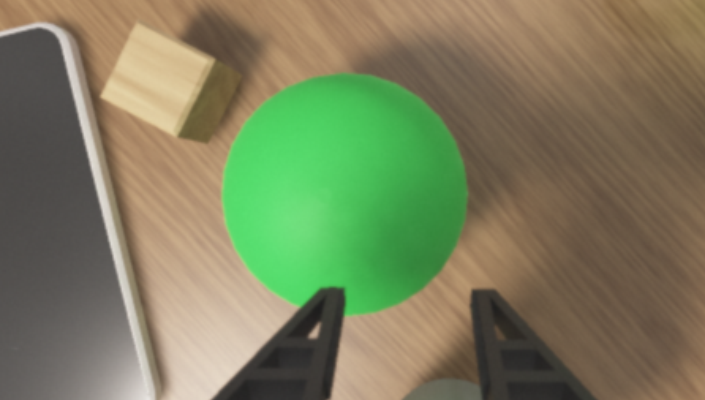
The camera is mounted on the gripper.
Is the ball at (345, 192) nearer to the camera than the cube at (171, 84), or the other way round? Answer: Looks like the ball.
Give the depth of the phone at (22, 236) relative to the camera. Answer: Depth: 23.0 centimetres.
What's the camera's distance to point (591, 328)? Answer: 20.6 centimetres.
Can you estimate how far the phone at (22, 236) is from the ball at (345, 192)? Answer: It's about 14.5 centimetres.
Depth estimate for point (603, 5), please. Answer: The depth is 20.5 centimetres.
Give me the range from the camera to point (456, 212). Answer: I'd estimate 16.2 centimetres.
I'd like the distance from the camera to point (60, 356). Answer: I'd estimate 22.9 centimetres.
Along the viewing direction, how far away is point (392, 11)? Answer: Roughly 21.7 centimetres from the viewpoint.
